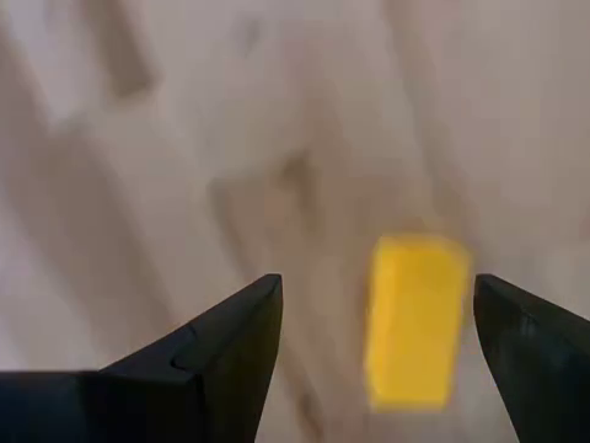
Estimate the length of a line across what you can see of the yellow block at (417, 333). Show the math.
Physical size ≈ 7.2 cm
Edges: (414, 411), (421, 233)
Apparent size = √((421 - 414)² + (411 - 233)²) = 178 px
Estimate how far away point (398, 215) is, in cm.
17.3
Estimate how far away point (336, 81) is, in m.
0.16
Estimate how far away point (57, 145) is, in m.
0.16
